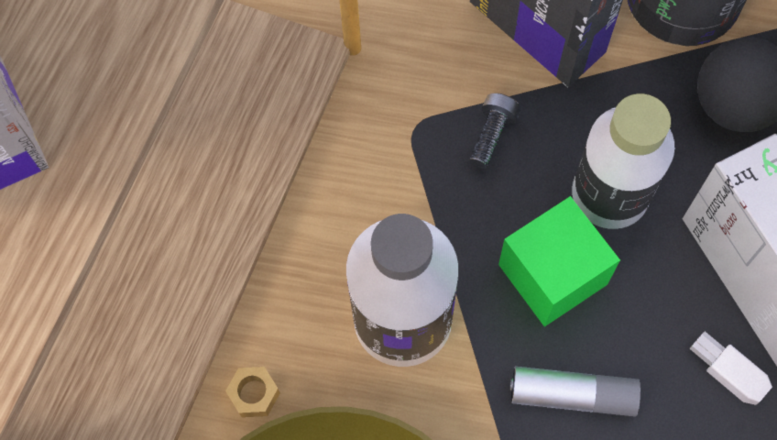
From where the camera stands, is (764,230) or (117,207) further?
(764,230)

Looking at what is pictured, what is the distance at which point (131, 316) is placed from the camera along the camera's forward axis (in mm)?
706

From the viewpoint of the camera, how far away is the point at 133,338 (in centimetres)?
70.1

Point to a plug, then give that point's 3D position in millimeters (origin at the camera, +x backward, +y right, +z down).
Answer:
(732, 369), at (-684, 194, 84)

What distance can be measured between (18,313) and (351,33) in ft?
1.140

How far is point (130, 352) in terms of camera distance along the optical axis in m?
0.698

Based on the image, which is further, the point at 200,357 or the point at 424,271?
the point at 200,357

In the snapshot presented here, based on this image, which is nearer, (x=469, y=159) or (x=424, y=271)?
(x=424, y=271)

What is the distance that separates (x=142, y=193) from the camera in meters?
0.732

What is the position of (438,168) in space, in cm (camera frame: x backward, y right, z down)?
(-74.3, 3.1, -3.2)

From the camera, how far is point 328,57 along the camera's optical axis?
762 millimetres

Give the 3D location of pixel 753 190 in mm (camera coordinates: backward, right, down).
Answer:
(-643, 193, -16)

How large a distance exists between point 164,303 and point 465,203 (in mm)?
189

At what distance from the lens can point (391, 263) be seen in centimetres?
58.1

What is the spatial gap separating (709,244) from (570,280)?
0.318 ft

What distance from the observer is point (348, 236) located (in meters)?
0.729

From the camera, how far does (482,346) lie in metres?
0.704

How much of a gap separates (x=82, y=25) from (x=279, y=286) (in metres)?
0.261
